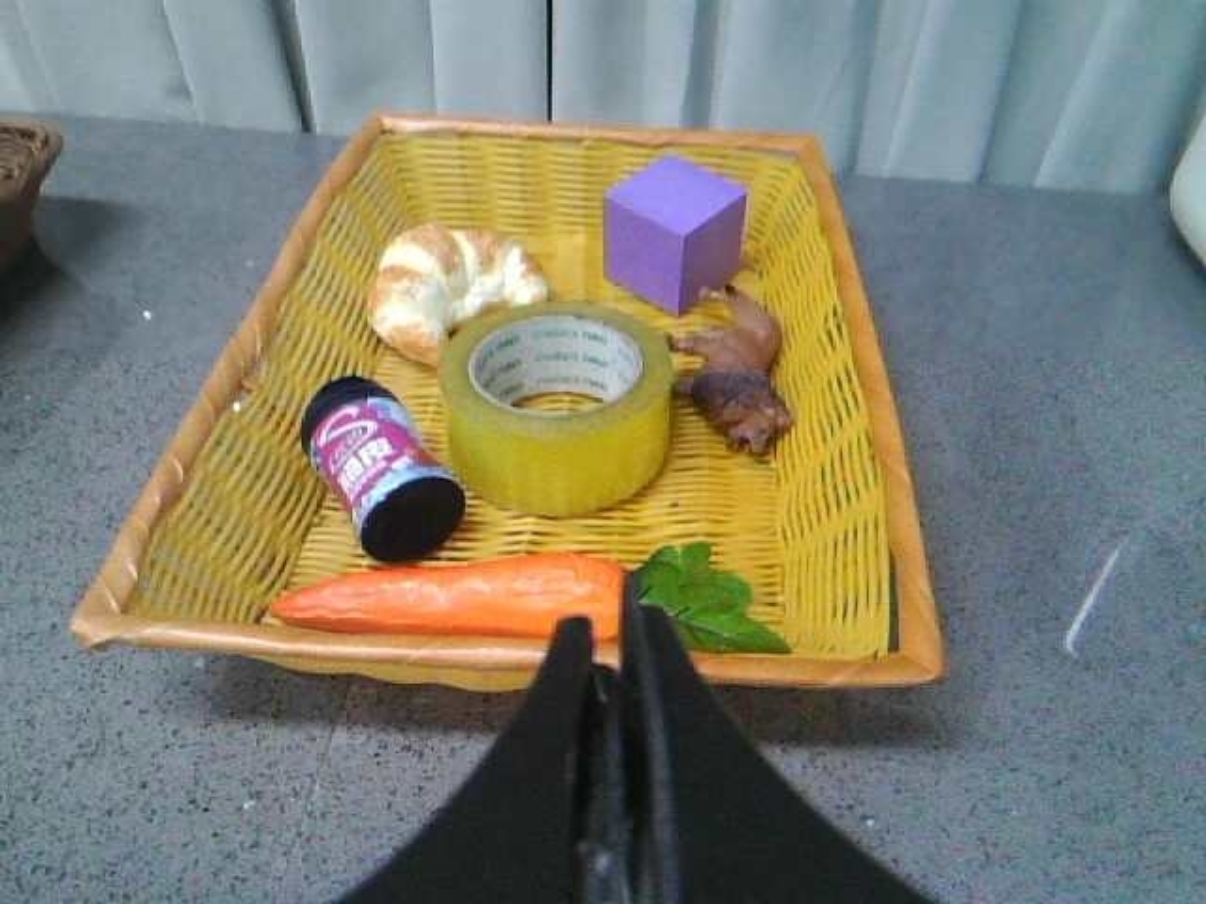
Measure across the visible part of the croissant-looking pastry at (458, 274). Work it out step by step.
Actual size ~ 9.4 cm
Endpoints: (371, 326), (516, 241)
Size in pixels = sqrt((516 - 371)**2 + (326 - 241)**2) = 168 px
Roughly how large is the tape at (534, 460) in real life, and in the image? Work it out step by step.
Actual size ~ 10.1 cm
Endpoints: (445, 408), (669, 408)
Size in pixels = 669 - 445 = 224 px
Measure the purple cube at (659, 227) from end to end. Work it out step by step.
Actual size ~ 8.7 cm
Endpoints: (606, 204), (739, 263)
Size in pixels = sqrt((739 - 606)**2 + (263 - 204)**2) = 145 px
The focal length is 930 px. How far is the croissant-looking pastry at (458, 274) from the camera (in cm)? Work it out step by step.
Distance from the camera = focal length * actual size / size in pixels = 930 * 9.4 / 168 = 52.0 cm
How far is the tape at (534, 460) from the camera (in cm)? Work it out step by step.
Distance from the camera = focal length * actual size / size in pixels = 930 * 10.1 / 224 = 41.9 cm
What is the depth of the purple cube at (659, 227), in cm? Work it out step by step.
Distance from the camera = focal length * actual size / size in pixels = 930 * 8.7 / 145 = 55.8 cm
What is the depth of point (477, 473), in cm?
42.2
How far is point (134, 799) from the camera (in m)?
0.332
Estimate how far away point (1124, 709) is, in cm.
37.3
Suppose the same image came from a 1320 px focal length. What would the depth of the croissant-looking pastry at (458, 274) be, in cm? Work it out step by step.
Distance from the camera = focal length * actual size / size in pixels = 1320 * 9.4 / 168 = 73.9 cm
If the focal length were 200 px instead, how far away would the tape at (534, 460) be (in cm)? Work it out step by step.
Distance from the camera = focal length * actual size / size in pixels = 200 * 10.1 / 224 = 9.0 cm
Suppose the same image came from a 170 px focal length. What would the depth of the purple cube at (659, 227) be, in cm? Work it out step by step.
Distance from the camera = focal length * actual size / size in pixels = 170 * 8.7 / 145 = 10.2 cm
